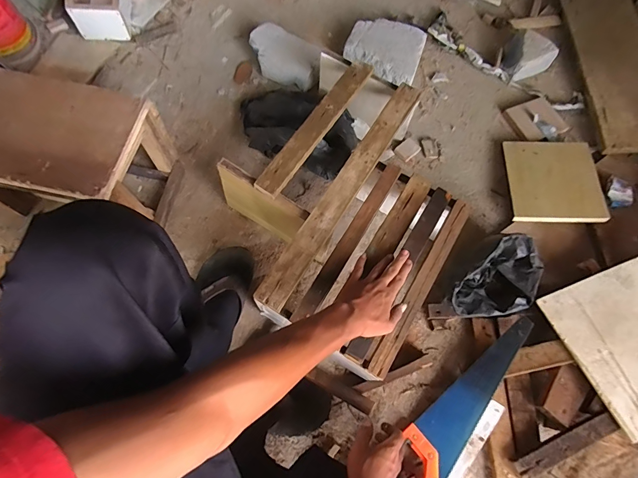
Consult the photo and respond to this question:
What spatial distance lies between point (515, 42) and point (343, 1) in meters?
0.517

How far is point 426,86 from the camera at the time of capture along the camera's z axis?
98.9 cm

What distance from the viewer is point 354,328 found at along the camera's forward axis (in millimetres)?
498

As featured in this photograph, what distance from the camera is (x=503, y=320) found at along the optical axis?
74.0cm

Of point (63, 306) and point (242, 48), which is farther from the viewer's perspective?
point (242, 48)

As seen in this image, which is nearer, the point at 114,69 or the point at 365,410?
the point at 365,410

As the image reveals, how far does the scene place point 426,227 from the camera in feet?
2.166

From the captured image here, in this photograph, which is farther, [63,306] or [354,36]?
[354,36]

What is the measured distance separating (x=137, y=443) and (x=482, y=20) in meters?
1.321

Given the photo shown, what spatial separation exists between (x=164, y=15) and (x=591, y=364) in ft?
4.428

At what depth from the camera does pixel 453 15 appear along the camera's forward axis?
1095mm

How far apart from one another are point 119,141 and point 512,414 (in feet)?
2.906

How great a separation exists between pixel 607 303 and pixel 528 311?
14.3cm

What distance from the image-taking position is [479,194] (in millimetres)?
881

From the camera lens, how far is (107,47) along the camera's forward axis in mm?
992

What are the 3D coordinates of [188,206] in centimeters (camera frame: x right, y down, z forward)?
(-30.6, -7.7, 84.8)

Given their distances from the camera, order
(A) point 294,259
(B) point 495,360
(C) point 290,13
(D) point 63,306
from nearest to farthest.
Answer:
(D) point 63,306 → (A) point 294,259 → (B) point 495,360 → (C) point 290,13

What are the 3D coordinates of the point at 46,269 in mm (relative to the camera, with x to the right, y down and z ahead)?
(-209, 24, 277)

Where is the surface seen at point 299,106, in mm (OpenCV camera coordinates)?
(-47, -310, 845)

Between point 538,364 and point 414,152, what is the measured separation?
1.751 ft

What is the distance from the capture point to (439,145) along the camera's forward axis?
3.036ft

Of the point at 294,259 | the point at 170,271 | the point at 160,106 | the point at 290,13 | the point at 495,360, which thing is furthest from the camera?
the point at 290,13

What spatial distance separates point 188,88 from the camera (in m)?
0.961
